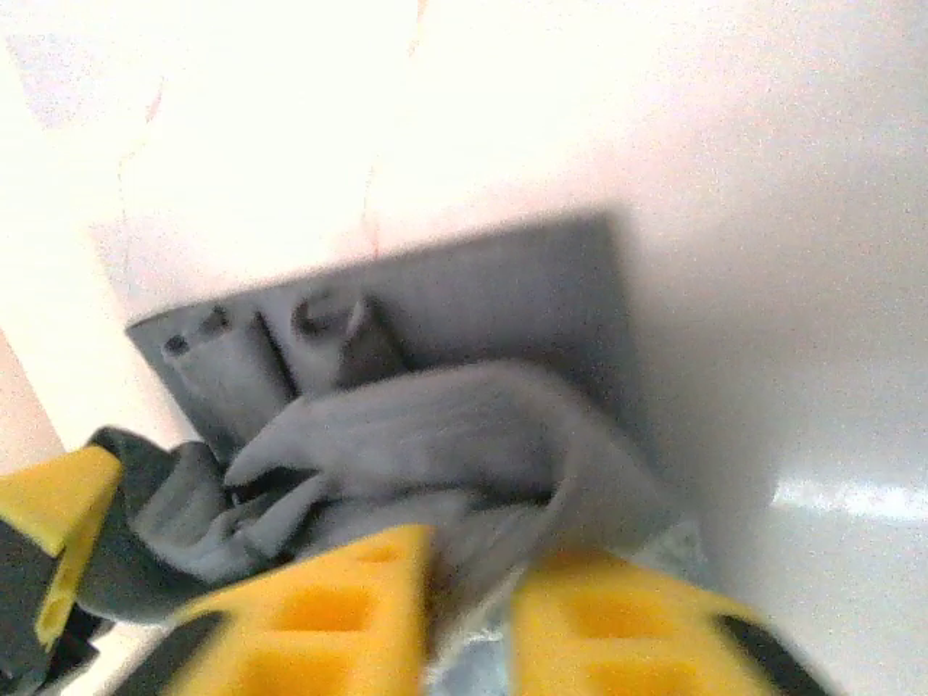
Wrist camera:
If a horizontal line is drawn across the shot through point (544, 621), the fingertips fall above it.
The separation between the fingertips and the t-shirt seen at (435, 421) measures 3.7cm.
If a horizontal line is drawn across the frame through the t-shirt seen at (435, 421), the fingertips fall below it.
